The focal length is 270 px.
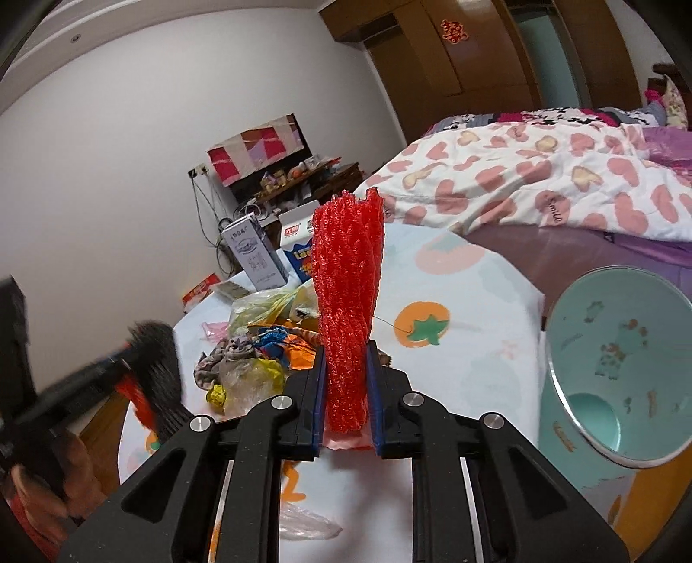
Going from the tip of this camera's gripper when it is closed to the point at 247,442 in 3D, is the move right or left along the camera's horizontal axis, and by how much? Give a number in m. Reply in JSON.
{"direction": "left", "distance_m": 0.026}

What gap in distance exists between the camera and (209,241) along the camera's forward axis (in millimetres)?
2005

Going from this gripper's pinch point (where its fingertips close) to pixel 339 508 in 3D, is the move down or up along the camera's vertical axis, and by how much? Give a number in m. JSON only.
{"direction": "down", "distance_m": 0.112}

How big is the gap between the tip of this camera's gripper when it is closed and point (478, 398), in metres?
0.109

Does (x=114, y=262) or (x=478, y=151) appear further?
(x=114, y=262)

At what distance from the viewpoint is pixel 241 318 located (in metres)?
0.284

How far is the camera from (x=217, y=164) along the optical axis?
178.3cm

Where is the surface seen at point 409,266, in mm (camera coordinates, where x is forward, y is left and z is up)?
(319, -82, 21)

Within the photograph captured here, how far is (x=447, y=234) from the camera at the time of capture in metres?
0.342

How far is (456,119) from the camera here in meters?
1.548

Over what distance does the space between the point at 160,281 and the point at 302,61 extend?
283.0 centimetres

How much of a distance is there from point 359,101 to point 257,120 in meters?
1.653

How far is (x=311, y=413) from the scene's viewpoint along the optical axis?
7.6cm

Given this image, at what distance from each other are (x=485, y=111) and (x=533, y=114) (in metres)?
1.391

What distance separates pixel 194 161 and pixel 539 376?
7.913 feet

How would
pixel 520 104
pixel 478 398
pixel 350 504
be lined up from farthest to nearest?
pixel 520 104 → pixel 478 398 → pixel 350 504

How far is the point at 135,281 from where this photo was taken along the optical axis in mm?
1603

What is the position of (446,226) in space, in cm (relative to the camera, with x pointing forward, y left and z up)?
(72.3, -30.3, 16.7)

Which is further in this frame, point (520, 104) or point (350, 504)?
point (520, 104)

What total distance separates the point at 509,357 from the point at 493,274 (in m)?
0.104

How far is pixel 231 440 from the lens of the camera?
0.064 m

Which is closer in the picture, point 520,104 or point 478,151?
point 478,151

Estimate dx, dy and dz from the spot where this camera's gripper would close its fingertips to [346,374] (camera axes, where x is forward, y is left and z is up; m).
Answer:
(-0.021, -0.001, -0.001)

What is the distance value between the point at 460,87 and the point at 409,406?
3455 millimetres

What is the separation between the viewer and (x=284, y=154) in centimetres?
219.6

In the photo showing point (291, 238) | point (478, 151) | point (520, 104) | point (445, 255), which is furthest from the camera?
point (520, 104)

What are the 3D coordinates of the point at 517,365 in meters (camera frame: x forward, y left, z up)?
(0.163, -0.131, -0.061)
